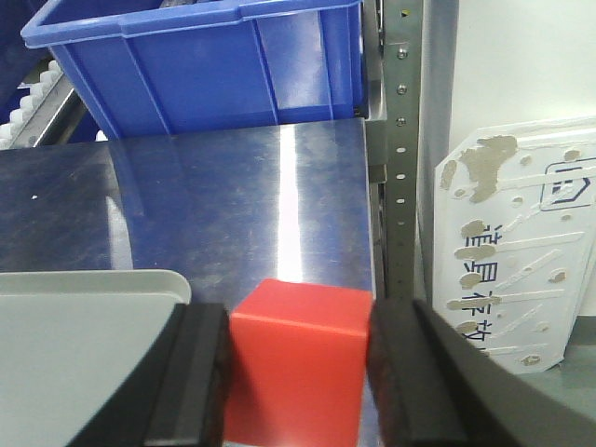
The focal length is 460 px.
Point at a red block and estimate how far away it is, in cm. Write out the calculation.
Pixel: (298, 345)
Edge pixels: (234, 359), (364, 372)
Span in pixels = √((364 − 234)² + (372 − 359)²) = 131 px
Actual span ≈ 3.0 cm
Distance from the camera = focal length × actual span / span in pixels = 460 × 3.0 / 131 = 10.5 cm
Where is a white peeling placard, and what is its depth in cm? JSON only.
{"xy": [512, 242], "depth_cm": 84.1}
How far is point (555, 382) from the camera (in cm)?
104.0
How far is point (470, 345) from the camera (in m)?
0.089
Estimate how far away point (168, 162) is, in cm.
50.3
